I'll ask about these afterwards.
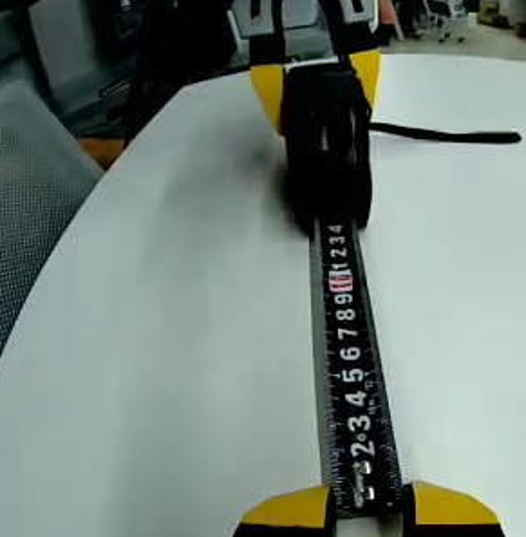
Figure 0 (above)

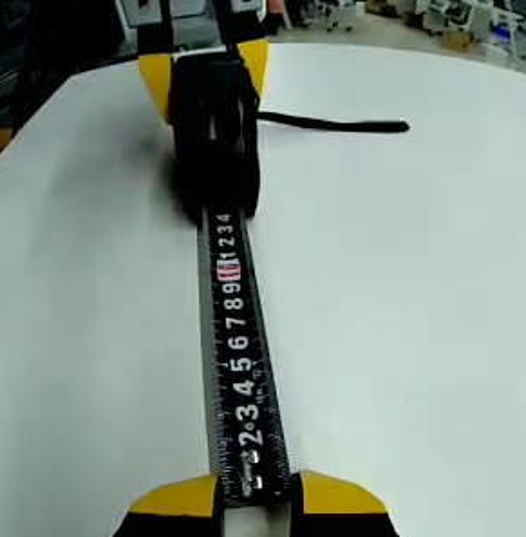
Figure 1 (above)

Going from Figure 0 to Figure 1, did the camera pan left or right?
right

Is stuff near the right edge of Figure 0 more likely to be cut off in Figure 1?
no

